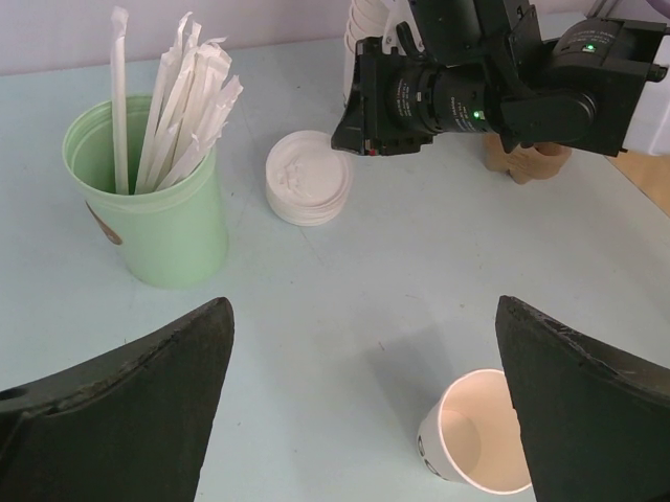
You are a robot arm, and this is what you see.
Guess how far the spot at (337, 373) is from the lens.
43.7 centimetres
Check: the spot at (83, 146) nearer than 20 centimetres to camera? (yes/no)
No
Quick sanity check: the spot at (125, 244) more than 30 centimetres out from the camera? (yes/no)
Yes
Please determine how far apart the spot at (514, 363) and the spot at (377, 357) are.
33.2 centimetres
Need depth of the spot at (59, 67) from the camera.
58.7 centimetres
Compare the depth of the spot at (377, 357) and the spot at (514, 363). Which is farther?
The spot at (377, 357)
